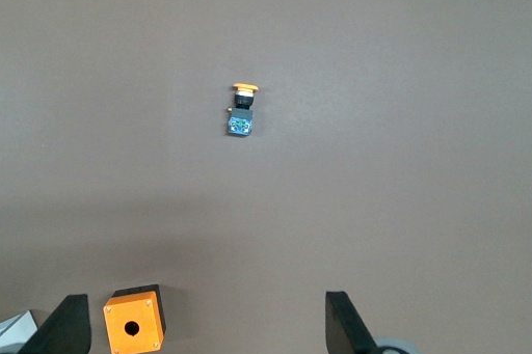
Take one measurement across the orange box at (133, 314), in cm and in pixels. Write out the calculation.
Physical size ≈ 9.6 cm
Opposite edges: (129, 288), (140, 353)
Size in pixels = √((140 − 129)² + (353 − 288)²) = 66 px
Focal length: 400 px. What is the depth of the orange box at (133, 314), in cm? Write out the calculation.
Depth = focal length × physical size / size in pixels = 400 × 9.6 / 66 = 58.2 cm
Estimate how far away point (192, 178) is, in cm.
63.7
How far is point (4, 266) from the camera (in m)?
0.638
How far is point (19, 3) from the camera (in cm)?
62.1
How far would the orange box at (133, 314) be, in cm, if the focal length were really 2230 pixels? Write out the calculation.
Depth = focal length × physical size / size in pixels = 2230 × 9.6 / 66 = 324.4 cm
